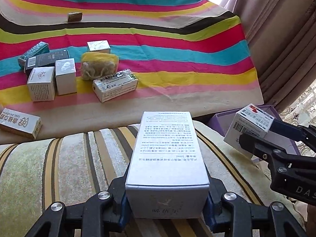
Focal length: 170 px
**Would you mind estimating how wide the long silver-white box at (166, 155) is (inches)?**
1.6 inches

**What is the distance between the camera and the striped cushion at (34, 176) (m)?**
0.102 meters

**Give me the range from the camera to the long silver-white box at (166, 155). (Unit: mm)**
93 millimeters

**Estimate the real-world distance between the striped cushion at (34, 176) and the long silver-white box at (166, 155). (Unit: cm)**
11.6 centimeters

